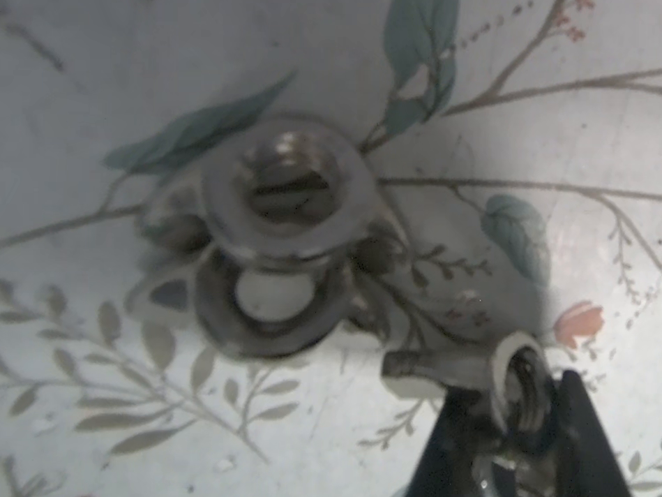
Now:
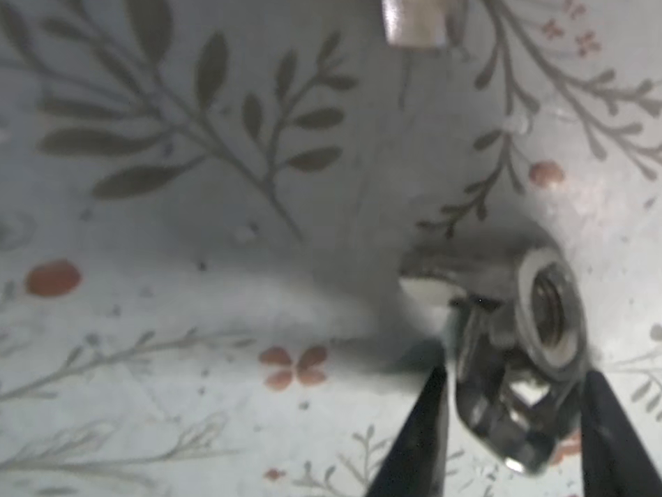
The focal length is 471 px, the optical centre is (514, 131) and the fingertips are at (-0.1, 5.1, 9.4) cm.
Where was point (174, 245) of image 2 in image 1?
[169, 477]
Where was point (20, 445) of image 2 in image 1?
out of view
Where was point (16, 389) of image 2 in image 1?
out of view
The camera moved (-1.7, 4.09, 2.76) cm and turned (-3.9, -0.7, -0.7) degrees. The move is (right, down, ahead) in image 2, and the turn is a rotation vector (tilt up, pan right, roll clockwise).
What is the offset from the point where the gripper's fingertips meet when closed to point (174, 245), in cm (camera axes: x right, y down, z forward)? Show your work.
Same point in image 1: (169, 477)
Lens distortion: small, but non-square pixels can throw off triangulation
Depth ~ 7.0 cm
Right of the camera = (x - centre x) * depth / focal length = (174 - 514) * 7.0 / 471 = -5.1 cm
Down from the camera = (y - centre y) * depth / focal length = (245 - 131) * 7.0 / 471 = 1.7 cm
Offset = (right, down, depth) - fingertips = (-5.1, 1.7, 7.0) - (-0.1, 5.1, 9.4) = (-5.0, -3.4, -2.4) cm
Is that point where the fingertips would close? no
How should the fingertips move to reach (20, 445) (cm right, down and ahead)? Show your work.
Same point in image 1: out of view, so can't triangulate
Depth ~ 8.2 cm
Right of the camera ~ -8.6 cm
Down from the camera ~ 5.1 cm
Offset = (right, down, depth) - fingertips = (-8.6, 5.1, 8.2) - (-0.1, 5.1, 9.4) = (-8.5, 0.0, -1.2) cm
Is that point where the fingertips would close? no
